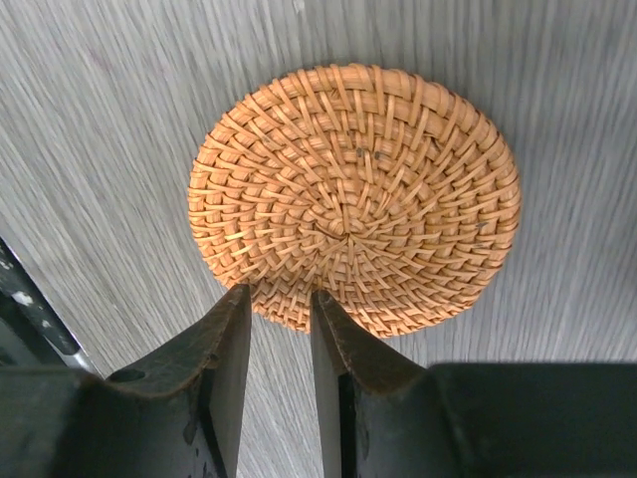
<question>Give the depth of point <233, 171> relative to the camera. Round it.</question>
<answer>Roughly 12 centimeters.</answer>
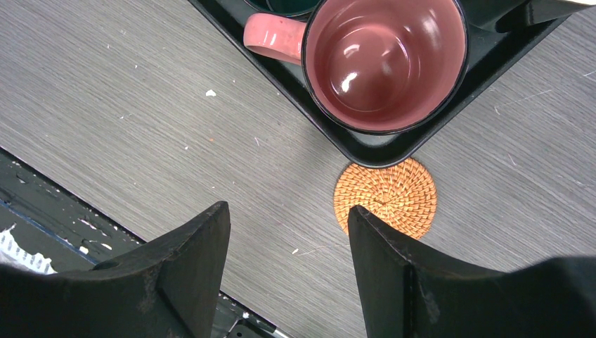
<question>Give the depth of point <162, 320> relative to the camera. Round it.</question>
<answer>Roughly 7 centimeters.</answer>
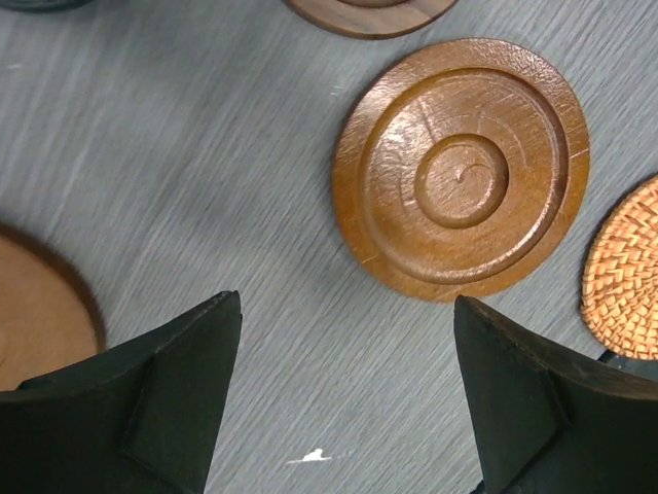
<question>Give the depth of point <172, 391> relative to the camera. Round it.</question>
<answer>Roughly 10 centimeters.</answer>
